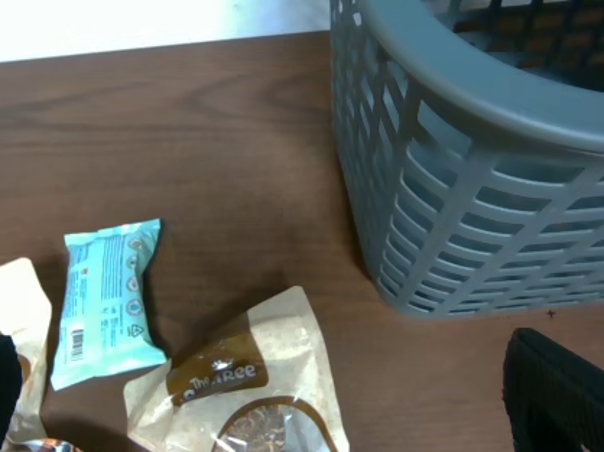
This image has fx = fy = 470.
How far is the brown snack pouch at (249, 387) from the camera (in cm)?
33.5
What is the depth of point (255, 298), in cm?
38.9
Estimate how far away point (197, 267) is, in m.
0.41
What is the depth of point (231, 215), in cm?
43.7
